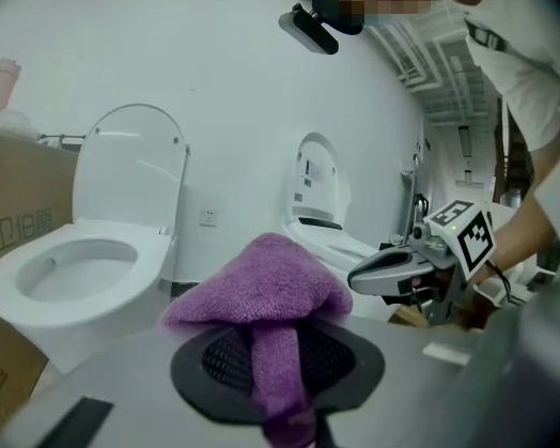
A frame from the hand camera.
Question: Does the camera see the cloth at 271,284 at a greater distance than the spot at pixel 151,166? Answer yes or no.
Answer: no

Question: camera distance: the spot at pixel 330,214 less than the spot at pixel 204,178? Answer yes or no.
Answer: no

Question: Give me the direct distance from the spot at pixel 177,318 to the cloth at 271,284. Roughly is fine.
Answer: 0.05 m

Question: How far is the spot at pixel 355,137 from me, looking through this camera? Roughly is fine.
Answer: 1.11 m

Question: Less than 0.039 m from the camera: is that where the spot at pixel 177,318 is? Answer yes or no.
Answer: no

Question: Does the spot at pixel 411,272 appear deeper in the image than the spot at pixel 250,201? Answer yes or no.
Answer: no

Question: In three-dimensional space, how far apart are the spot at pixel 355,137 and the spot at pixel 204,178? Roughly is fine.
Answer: 1.12 m

